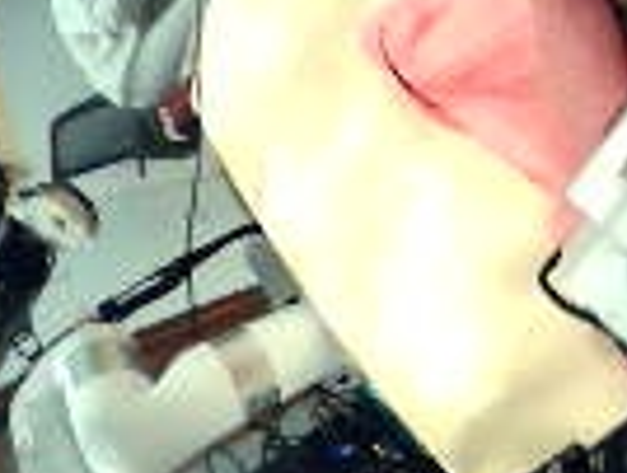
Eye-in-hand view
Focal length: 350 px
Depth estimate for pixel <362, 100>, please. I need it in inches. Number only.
10.2
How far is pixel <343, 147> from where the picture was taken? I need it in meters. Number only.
0.290
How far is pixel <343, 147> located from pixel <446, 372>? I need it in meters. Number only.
0.201
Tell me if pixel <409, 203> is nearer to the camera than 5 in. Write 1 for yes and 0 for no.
0
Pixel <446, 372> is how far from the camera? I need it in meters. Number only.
0.255
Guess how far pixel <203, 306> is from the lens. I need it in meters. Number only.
1.746
